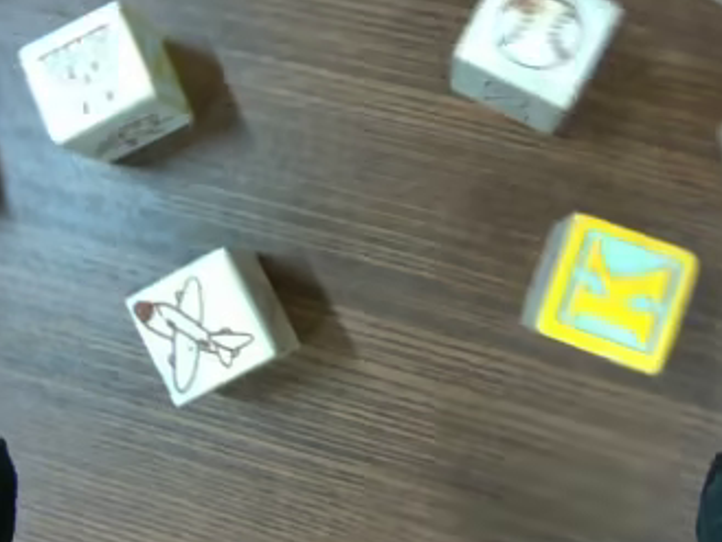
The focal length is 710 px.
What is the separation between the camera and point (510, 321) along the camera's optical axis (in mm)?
200

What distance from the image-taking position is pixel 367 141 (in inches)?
8.13

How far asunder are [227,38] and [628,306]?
13.8 centimetres

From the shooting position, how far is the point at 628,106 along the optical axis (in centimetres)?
19.9

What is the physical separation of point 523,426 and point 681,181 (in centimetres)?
8.1

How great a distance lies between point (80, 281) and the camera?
0.704 feet

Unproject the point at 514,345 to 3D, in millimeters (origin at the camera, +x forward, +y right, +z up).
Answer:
(200, 43, -20)

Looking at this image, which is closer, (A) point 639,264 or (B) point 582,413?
(A) point 639,264

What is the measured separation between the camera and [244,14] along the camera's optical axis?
0.212 metres

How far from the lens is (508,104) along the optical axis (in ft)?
0.628

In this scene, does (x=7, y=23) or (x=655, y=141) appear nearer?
(x=655, y=141)

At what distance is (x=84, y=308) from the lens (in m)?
0.214

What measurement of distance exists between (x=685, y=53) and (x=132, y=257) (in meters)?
0.171

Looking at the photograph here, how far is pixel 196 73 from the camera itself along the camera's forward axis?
213 millimetres

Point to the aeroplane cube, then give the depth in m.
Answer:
(211, 328), 0.177 m

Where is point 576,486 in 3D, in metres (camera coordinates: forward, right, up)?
(0.196, 0.058, -0.058)

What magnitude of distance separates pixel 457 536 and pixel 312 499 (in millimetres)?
41

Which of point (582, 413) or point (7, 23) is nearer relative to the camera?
point (582, 413)
